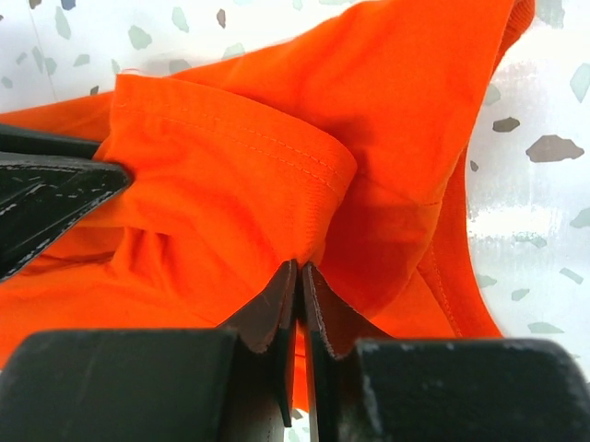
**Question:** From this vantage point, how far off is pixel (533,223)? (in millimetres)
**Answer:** About 166 millimetres

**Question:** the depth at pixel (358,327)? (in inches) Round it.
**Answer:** About 3 inches

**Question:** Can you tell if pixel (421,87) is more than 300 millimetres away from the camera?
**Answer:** No

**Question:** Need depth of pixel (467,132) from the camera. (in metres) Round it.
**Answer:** About 0.13 metres

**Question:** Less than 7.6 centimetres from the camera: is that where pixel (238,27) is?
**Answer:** No

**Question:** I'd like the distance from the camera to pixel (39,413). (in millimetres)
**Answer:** About 29 millimetres

